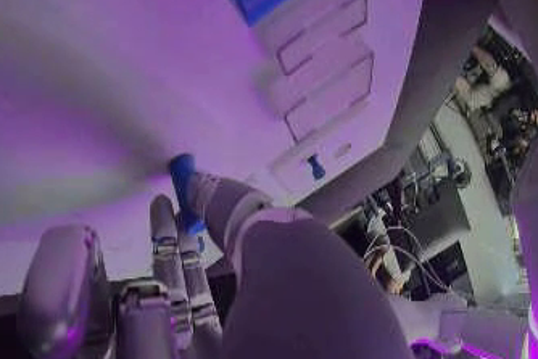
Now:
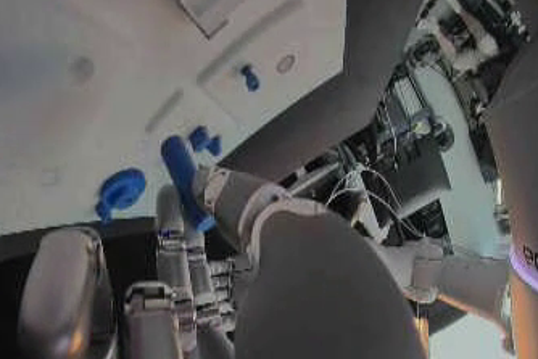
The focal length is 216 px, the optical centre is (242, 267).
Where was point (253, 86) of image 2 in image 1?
[319, 176]
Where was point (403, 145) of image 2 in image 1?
[423, 189]
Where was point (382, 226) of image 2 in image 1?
[404, 270]
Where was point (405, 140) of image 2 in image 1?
[425, 184]
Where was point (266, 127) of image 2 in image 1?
[312, 196]
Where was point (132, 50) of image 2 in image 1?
[225, 144]
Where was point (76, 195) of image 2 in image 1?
[138, 258]
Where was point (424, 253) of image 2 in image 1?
[450, 306]
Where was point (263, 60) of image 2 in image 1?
[327, 149]
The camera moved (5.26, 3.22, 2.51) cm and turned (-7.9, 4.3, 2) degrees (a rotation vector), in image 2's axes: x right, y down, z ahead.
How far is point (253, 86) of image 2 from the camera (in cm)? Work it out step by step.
In image 1: (319, 176)
Lens distortion: too large to triangulate
Estimated depth ~ 18.3 cm
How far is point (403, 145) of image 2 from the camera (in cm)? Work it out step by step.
In image 1: (423, 189)
Lens distortion: too large to triangulate
Estimated depth ~ 118.9 cm
